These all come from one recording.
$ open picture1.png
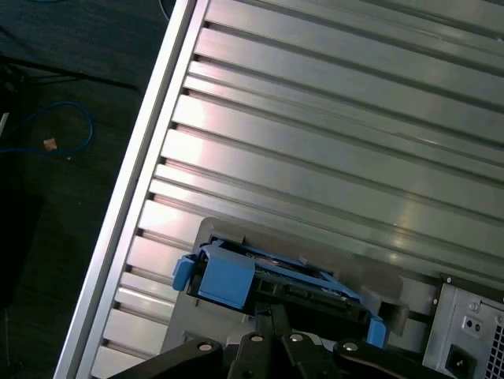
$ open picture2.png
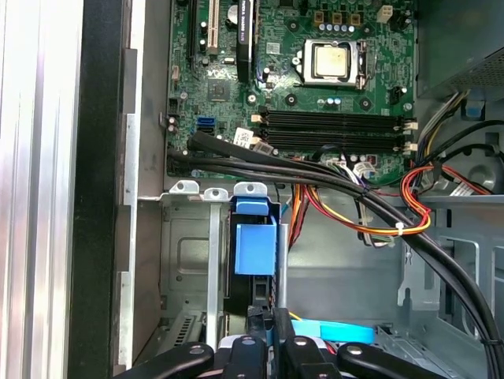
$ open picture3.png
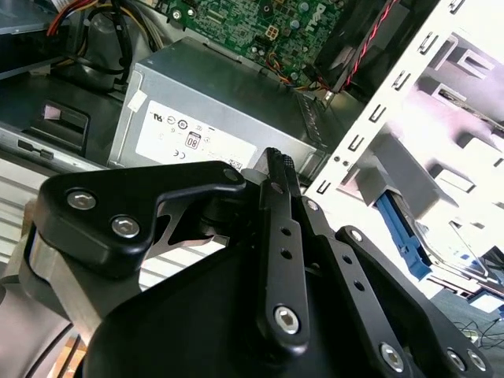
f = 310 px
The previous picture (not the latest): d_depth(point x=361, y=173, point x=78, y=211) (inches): 6.1
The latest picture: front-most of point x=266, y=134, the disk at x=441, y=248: point x=266, y=134
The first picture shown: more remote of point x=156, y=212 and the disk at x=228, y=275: point x=156, y=212
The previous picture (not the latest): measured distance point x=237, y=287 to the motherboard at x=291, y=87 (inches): 8.5
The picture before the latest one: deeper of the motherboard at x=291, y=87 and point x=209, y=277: motherboard at x=291, y=87
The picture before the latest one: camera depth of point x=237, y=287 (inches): 6.5
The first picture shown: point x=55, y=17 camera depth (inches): 48.6
